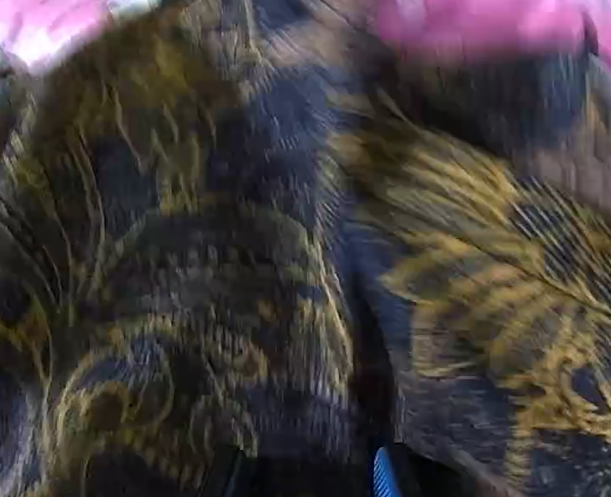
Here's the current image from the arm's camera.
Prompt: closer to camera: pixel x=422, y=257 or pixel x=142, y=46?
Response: pixel x=422, y=257

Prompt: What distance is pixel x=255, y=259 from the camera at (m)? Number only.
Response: 0.121

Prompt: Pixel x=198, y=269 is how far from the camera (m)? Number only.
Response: 0.123

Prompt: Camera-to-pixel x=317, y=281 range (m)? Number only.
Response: 0.113

